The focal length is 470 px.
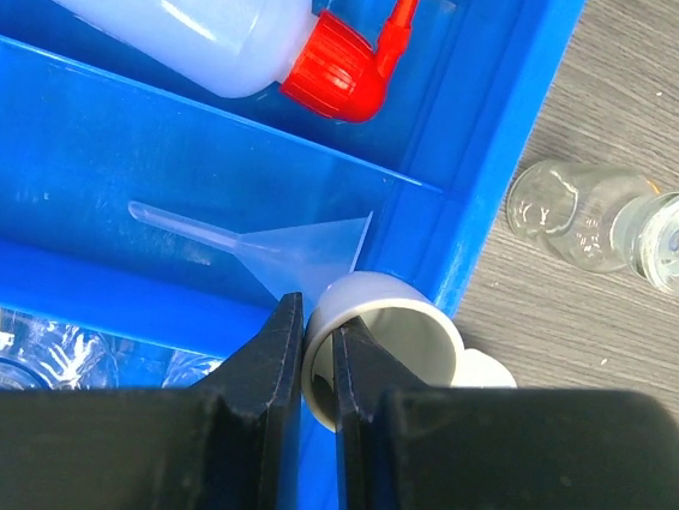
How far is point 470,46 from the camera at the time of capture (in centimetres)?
18.2

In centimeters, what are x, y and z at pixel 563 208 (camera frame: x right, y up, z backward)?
(9.7, 2.0, -20.5)

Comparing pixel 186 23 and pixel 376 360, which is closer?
pixel 376 360

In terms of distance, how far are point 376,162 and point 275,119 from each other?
50 mm

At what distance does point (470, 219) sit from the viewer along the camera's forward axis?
151mm

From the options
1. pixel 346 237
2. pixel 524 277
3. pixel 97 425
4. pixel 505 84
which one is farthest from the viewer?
pixel 524 277

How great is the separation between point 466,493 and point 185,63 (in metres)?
0.164

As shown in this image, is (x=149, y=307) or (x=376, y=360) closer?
(x=376, y=360)

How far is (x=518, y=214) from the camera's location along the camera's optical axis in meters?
0.242

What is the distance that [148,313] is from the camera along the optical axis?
18.2 cm

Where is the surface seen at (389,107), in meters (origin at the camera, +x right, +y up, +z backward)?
(0.023, 0.068, -0.216)

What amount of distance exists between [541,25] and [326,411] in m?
0.127

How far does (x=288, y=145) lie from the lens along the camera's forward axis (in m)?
0.213

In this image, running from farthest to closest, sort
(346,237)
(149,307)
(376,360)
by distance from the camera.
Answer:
1. (346,237)
2. (149,307)
3. (376,360)

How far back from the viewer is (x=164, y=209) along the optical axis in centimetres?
21.0

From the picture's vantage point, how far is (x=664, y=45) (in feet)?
0.781

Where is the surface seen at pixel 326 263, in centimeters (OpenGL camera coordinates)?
(-0.6, -0.4, -20.4)

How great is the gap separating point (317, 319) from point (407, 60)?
0.141 m

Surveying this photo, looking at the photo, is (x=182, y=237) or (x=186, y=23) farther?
(x=182, y=237)

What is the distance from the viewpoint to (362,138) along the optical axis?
0.714 ft

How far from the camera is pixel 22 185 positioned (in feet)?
0.646

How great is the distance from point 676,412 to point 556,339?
0.112 metres

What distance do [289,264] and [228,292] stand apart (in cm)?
3.9
